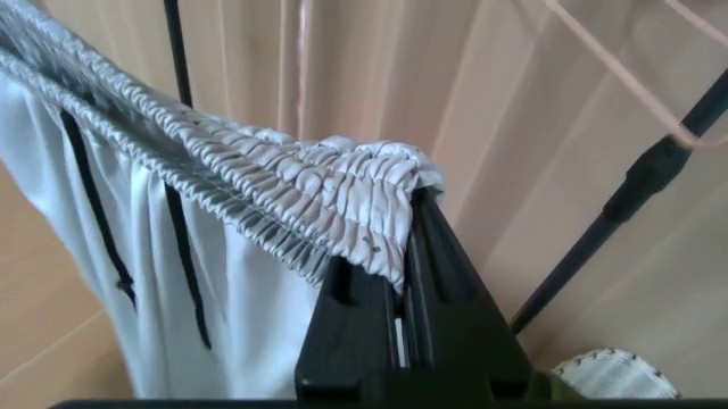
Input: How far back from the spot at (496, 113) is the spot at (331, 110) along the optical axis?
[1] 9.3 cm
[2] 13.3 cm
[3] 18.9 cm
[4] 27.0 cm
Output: 2
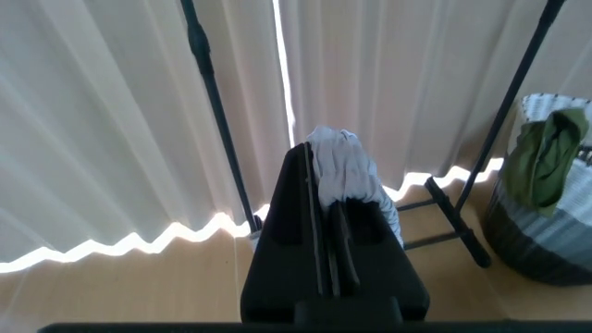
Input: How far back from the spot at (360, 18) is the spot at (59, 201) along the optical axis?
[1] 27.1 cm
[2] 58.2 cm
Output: 1
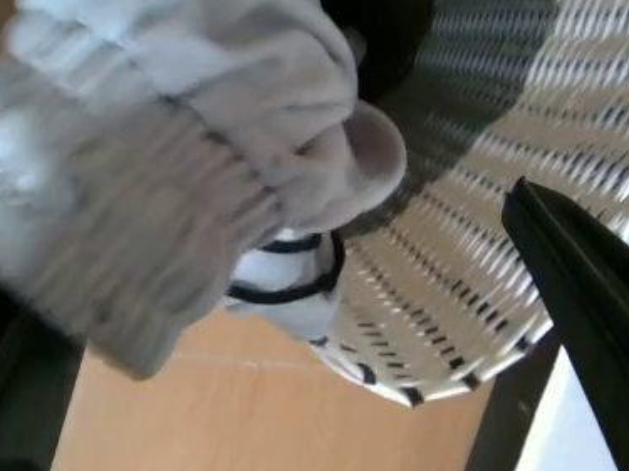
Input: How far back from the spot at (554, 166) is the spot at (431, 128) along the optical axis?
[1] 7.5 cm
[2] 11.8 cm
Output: 2
